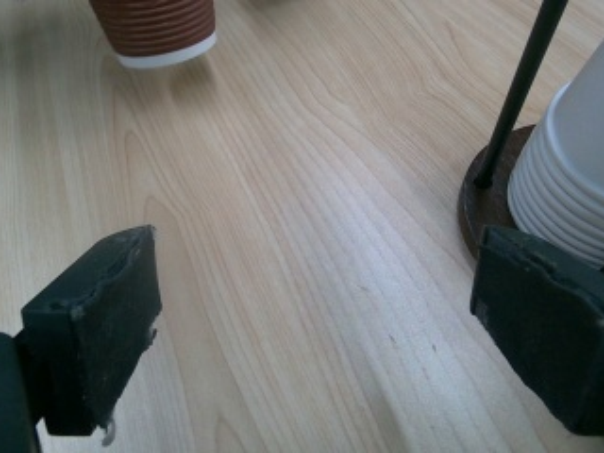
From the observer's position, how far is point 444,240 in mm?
201

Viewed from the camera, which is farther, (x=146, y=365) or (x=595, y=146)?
(x=146, y=365)

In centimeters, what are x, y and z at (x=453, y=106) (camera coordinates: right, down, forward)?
(8.9, -7.0, 24.4)

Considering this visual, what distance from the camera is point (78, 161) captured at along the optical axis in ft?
0.826

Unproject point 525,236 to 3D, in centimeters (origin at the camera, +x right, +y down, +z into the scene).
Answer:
(4.8, 0.2, 9.0)

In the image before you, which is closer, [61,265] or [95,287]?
[95,287]

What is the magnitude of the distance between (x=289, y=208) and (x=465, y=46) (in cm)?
16.4

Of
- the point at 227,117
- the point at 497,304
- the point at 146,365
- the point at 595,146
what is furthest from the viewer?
the point at 227,117

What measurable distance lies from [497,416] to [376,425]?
4.6cm

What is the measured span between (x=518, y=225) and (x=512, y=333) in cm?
11.6

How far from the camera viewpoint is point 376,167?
0.228 meters

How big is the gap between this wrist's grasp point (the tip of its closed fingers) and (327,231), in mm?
98

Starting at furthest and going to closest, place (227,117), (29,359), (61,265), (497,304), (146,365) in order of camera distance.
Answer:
(227,117)
(61,265)
(146,365)
(497,304)
(29,359)

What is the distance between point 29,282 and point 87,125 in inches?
4.45

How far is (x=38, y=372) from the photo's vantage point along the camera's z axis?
6.1cm

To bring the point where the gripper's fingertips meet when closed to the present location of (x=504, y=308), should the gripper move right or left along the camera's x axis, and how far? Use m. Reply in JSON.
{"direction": "right", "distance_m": 0.039}

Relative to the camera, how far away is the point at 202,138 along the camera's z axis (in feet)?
0.822

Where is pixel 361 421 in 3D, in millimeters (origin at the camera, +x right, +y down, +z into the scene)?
(24, 78, 164)

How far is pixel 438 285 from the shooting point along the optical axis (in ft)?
0.623

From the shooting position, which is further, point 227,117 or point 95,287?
point 227,117

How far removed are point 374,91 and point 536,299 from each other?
0.203 m

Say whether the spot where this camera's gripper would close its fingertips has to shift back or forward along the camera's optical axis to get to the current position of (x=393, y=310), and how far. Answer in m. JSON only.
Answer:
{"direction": "forward", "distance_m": 0.073}

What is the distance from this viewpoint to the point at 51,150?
10.21 inches

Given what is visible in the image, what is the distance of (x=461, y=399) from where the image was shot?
0.542ft

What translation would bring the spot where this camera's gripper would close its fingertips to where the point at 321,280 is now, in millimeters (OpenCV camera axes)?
(6, 19, 84)

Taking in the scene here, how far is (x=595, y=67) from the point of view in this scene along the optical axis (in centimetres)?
13.7

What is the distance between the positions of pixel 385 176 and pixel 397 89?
68 mm
